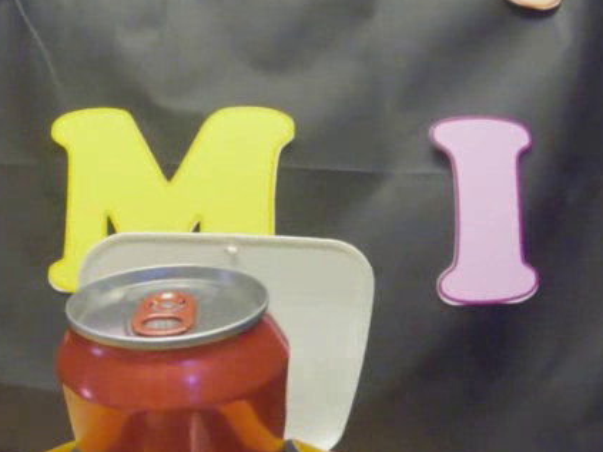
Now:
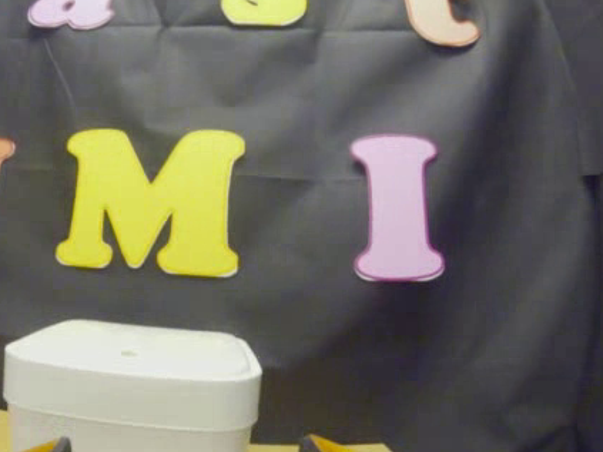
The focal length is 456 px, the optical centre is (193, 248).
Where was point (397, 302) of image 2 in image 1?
[478, 329]
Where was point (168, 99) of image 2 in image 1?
[185, 64]
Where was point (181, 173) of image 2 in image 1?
[209, 165]
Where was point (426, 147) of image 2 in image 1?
[519, 135]
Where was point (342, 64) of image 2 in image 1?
[408, 21]
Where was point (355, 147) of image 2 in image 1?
[436, 131]
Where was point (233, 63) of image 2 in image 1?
[267, 16]
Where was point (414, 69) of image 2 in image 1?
[494, 34]
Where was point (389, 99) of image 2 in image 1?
[470, 70]
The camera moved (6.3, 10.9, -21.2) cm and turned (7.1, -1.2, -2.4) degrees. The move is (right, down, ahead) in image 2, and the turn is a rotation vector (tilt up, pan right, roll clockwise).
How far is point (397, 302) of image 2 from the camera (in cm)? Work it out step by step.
Same point in image 1: (478, 329)
Lens distortion: too large to triangulate
Depth ~ 74.5 cm
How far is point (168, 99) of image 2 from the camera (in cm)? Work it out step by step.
Same point in image 1: (185, 64)
Lens distortion: too large to triangulate
Depth ~ 86.5 cm
